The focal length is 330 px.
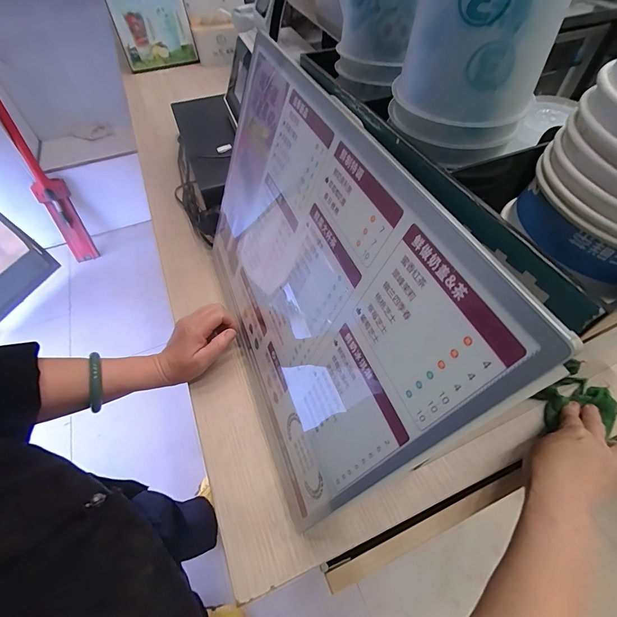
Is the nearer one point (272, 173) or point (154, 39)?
point (272, 173)

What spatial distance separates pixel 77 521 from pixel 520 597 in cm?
32.7

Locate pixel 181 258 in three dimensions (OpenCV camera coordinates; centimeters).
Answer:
(-23.6, -9.2, 61.9)

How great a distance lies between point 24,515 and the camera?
0.715ft

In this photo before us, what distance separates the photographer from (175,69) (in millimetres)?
1033

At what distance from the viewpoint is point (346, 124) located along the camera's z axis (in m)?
0.242

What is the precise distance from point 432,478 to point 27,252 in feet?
5.866

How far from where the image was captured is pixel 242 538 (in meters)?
0.341

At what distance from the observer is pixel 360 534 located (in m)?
0.342

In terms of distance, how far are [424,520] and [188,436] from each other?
39.66 inches

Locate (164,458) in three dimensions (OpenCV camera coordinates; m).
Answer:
(-0.498, 0.517, 1.146)

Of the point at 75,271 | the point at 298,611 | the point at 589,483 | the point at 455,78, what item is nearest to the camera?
the point at 455,78

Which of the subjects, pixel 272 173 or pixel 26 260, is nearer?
pixel 272 173

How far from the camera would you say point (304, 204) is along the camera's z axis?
0.975 feet

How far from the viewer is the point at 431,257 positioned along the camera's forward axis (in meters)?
0.182

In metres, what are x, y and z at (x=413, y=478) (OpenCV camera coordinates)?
(0.117, 0.190, 0.371)

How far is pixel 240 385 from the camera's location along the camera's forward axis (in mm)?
433

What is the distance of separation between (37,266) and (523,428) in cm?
182.0

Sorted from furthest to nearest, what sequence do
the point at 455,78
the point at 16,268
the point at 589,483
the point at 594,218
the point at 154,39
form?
the point at 16,268 > the point at 154,39 > the point at 589,483 > the point at 455,78 > the point at 594,218

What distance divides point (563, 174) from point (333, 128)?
15.8cm

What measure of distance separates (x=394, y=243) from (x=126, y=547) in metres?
0.291

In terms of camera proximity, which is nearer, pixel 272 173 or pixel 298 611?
pixel 272 173

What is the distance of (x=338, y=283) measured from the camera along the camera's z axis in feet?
0.845
